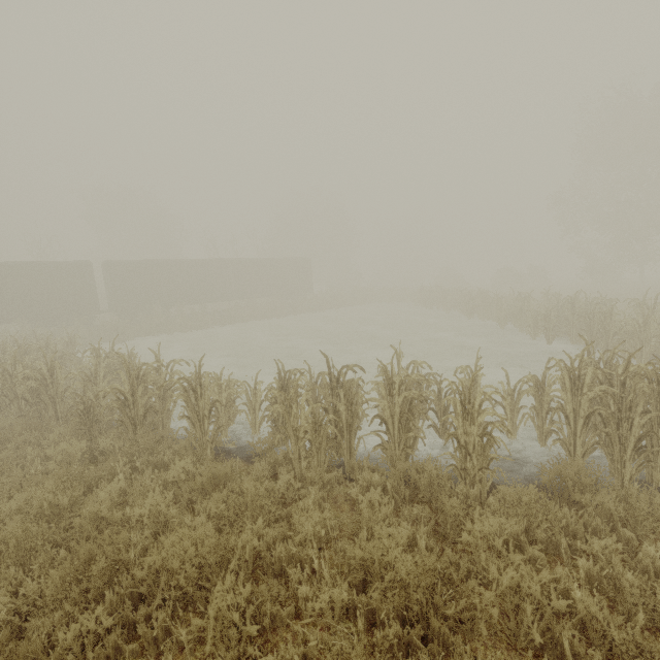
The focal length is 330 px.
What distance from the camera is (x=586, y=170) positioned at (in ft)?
107

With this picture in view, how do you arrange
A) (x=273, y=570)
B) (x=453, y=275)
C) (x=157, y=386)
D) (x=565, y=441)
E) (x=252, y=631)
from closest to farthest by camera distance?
1. (x=252, y=631)
2. (x=273, y=570)
3. (x=565, y=441)
4. (x=157, y=386)
5. (x=453, y=275)

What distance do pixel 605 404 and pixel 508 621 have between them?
3608mm

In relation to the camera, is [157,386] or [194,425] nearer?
[194,425]

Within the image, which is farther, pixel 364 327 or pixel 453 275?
pixel 453 275

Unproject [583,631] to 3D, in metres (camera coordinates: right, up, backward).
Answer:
(2.24, -2.67, -2.93)

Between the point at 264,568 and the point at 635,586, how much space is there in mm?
3538

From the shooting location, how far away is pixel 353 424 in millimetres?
5465

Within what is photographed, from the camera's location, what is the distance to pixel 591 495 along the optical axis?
12.8ft

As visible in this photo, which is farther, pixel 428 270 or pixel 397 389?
pixel 428 270

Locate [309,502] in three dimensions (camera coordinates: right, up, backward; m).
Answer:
(-0.26, -2.25, -4.29)

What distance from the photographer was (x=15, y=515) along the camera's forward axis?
4477 millimetres

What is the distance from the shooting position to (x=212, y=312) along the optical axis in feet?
88.7

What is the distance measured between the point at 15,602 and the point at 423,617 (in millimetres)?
4018

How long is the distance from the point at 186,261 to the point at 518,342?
81.1 ft

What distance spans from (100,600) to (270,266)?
30.8 metres

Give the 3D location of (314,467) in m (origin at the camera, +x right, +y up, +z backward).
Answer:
(-0.25, -2.13, -5.10)

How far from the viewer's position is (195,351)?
19547mm

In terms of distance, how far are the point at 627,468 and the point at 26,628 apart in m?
7.39

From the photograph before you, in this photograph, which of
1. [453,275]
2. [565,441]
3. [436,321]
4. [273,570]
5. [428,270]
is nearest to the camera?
[273,570]
